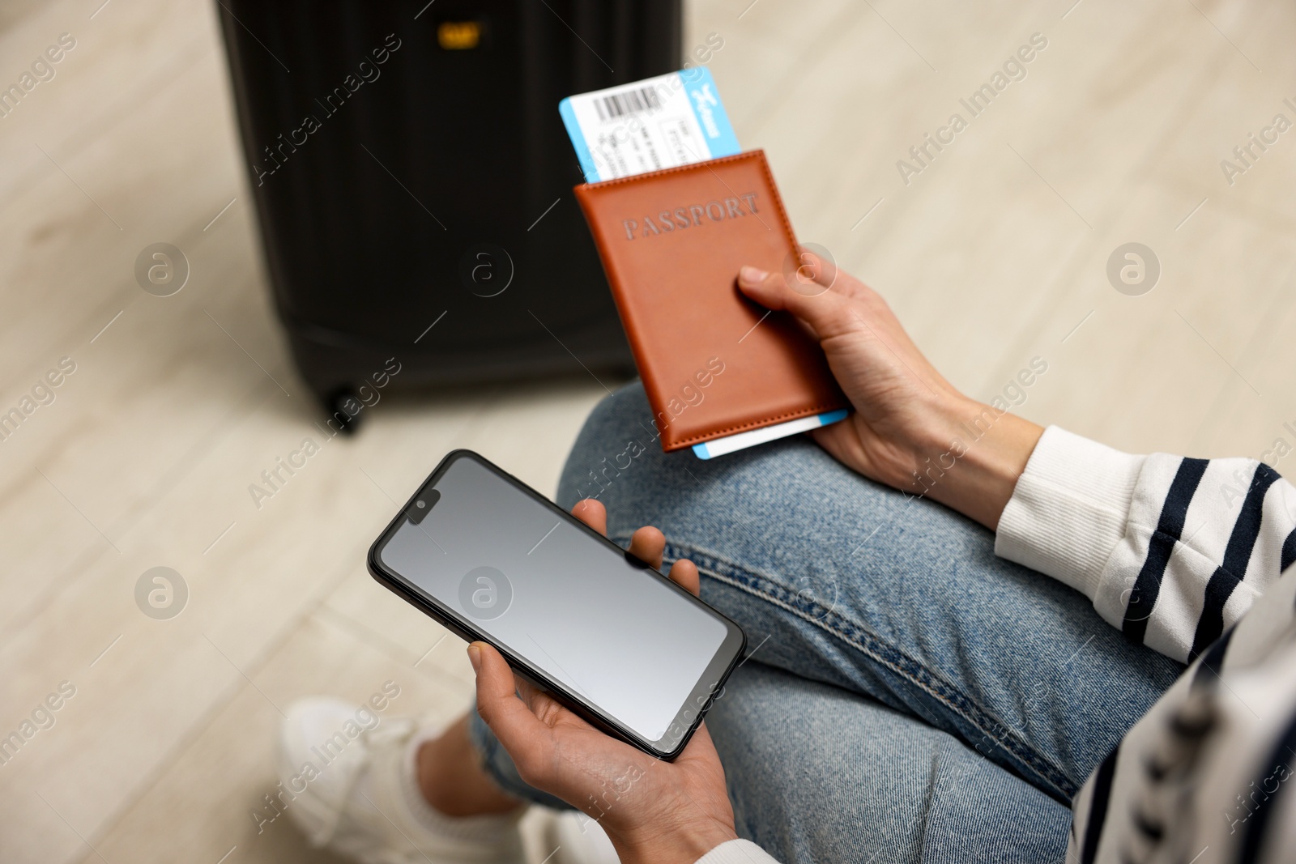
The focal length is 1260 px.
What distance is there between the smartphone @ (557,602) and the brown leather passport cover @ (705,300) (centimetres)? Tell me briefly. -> Close to 14.6 centimetres.
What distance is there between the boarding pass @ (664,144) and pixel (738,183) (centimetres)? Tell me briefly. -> Close to 4.1 centimetres.
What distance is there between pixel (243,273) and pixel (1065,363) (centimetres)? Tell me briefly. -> Close to 52.6 centimetres.
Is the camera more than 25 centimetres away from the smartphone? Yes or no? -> yes
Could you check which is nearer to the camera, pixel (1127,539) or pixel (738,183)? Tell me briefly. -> The closer one is pixel (1127,539).
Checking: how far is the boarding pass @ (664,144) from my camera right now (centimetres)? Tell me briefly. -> Close to 57.9 centimetres.
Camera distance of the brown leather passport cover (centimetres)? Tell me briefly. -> 54.7 centimetres, roughly.
